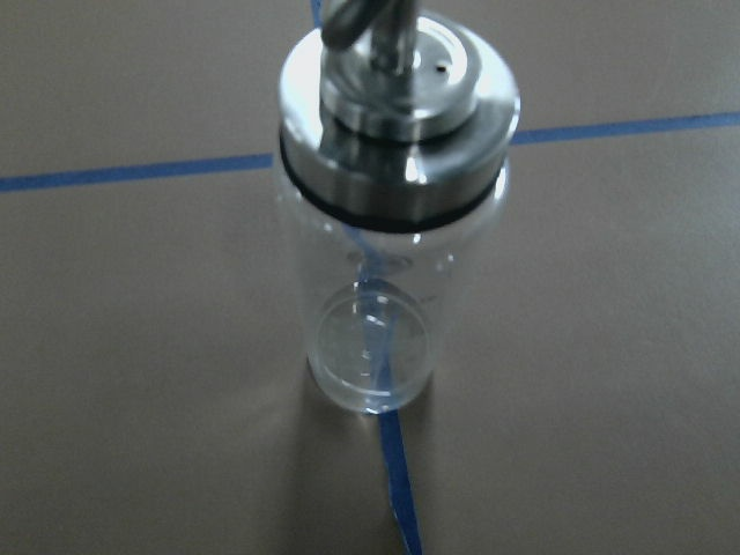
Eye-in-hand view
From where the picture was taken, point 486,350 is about 27 cm away.
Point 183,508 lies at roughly 23 cm from the camera.
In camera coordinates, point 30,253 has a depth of 27 cm.
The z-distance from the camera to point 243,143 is 31 cm.
